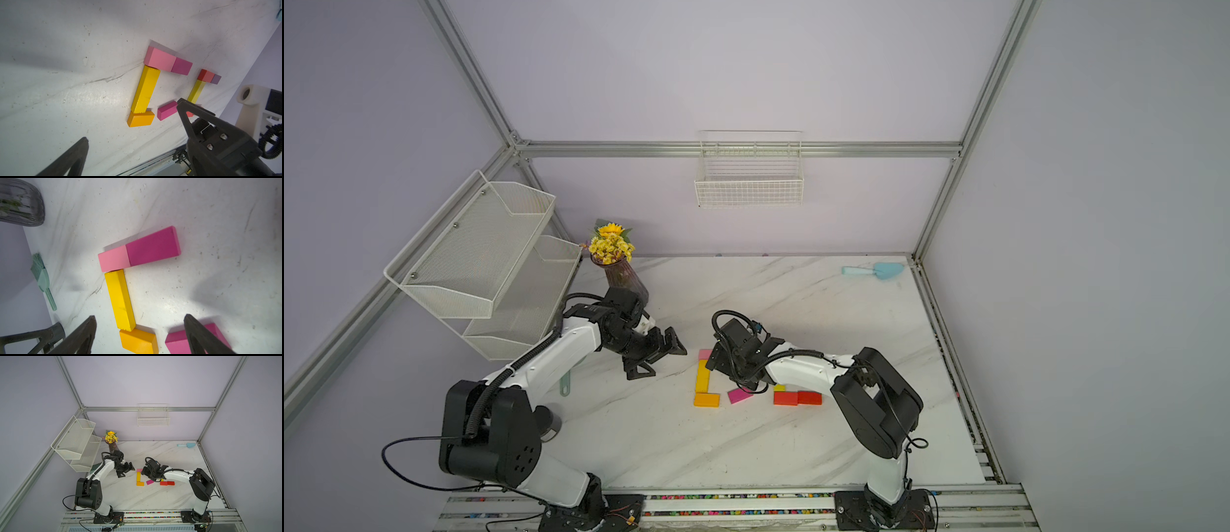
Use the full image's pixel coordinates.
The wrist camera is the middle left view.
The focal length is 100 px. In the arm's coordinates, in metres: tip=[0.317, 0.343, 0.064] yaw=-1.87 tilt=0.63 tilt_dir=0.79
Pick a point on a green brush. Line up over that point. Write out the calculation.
Green brush: at (42, 278)
Where the gripper would land: (158, 298)
Gap right in the picture ≈ -0.431 m
Gap up in the picture ≈ -0.048 m, after correcting for the viewing angle (in raw pixels, the point is above the landing spot)
Picture right, in the arm's axes = (cos(yaw), sin(yaw)) = (cos(-1.87), sin(-1.87)) = (-0.295, -0.956)
Picture up, in the arm's axes = (-sin(yaw), cos(yaw)) = (0.956, -0.295)
Move = gap right × picture right + gap up × picture up = -0.431 × (-0.295, -0.956) + (-0.048) × (0.956, -0.295) = (0.081, 0.426) m
Goal = tip + move = (0.317, 0.343) + (0.081, 0.426) = (0.398, 0.769) m
Length of the move = √(0.081² + 0.426²) = 0.434 m
Lined up to begin with (within 0.02 m)? 0.434 ≥ 0.02, so no
